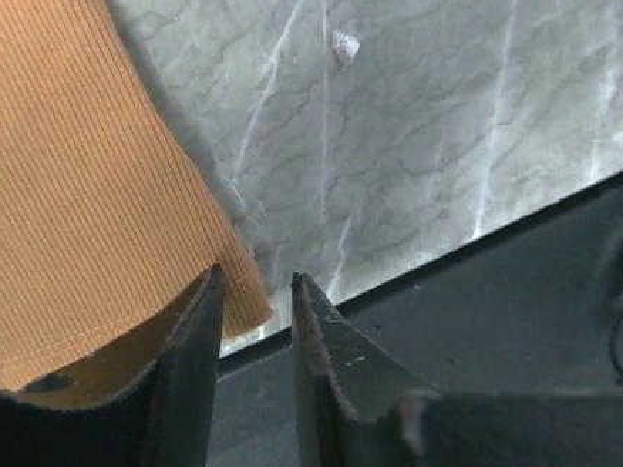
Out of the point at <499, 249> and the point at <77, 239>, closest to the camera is the point at <77, 239>.
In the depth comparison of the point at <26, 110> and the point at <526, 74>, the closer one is the point at <26, 110>.
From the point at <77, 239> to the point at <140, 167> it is 2.7 centimetres.
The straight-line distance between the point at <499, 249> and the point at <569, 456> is 15.7 centimetres.
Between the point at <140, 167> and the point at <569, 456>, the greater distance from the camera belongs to the point at <140, 167>.
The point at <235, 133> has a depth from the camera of 14.5 centimetres.
